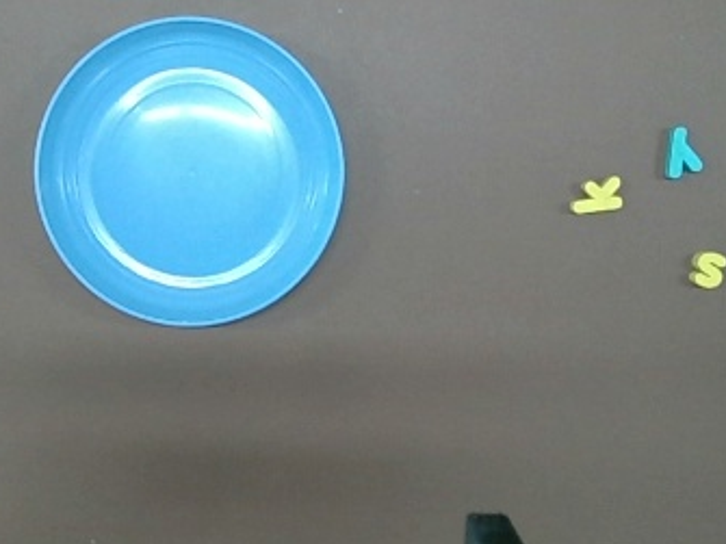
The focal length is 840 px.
In the real world, how wide is the blue plate at pixel <187, 146>?
A: 10.9 centimeters
B: 19.7 centimeters
Answer: B: 19.7 centimeters
Quick one: depth of the blue plate at pixel <187, 146>?
A: 55.5 centimeters
B: 99.3 centimeters
Answer: A: 55.5 centimeters
